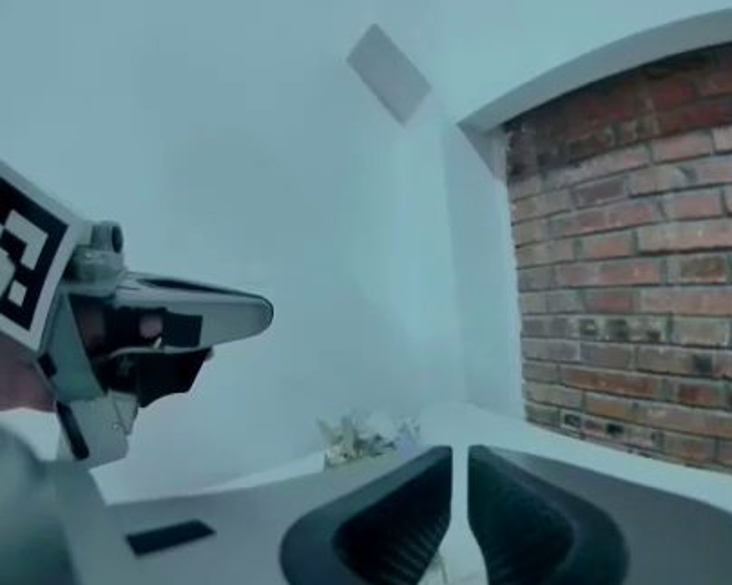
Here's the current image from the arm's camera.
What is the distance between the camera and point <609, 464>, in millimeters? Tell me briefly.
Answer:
Close to 229 millimeters.
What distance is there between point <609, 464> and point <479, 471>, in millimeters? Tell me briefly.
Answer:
Close to 357 millimeters.
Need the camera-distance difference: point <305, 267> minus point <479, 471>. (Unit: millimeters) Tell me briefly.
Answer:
by 510 millimeters
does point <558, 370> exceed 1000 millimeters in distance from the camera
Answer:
No.
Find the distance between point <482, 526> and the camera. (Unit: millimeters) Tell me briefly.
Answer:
The depth is 74 millimeters.
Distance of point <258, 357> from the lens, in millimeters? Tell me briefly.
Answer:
The depth is 540 millimeters.
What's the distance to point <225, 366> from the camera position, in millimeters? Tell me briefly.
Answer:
I'd say 515 millimeters.
